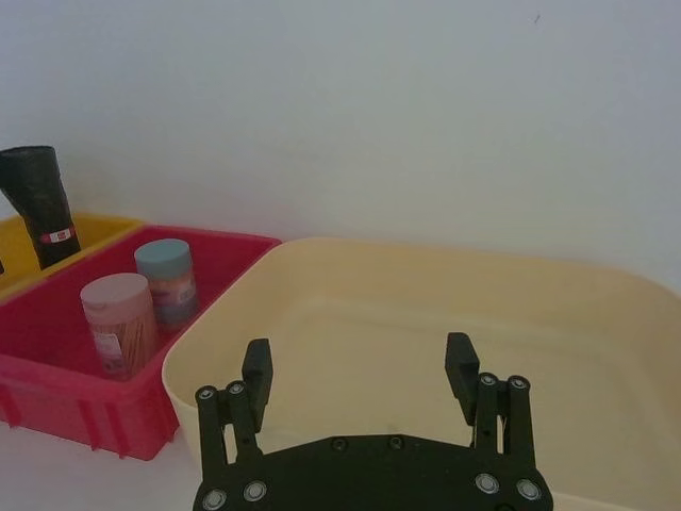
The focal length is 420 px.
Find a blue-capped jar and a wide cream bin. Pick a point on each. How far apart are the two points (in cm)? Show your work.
Blue-capped jar: pixel (162, 260), depth ≈ 37.8 cm
Wide cream bin: pixel (355, 316), depth ≈ 43.0 cm
Offset across the image ≈ 18.7 cm
Depth offset = 43.0 - 37.8 = 5.2 cm
Total distance = √(offset across the image² + depth offset²) = √(18.7² + 5.2²) = 19.4 cm
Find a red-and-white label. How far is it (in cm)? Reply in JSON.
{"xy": [62, 234], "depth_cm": 44.9}
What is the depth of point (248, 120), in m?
0.426
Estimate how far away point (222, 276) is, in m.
0.480
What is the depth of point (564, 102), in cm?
32.9
